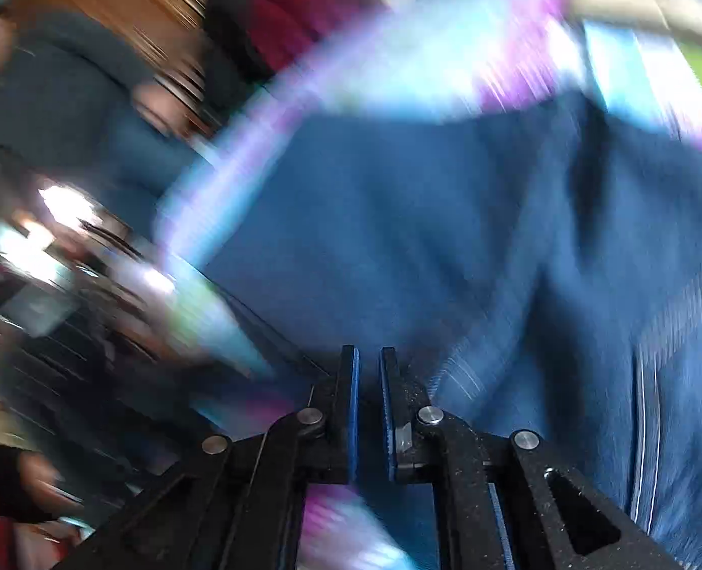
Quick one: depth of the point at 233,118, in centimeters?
109 cm
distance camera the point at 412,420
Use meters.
0.08 m
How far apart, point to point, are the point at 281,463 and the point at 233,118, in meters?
1.34 m
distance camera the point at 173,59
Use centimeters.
90 cm
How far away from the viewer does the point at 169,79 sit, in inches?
37 in
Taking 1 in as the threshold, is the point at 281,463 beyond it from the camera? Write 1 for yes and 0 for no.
1
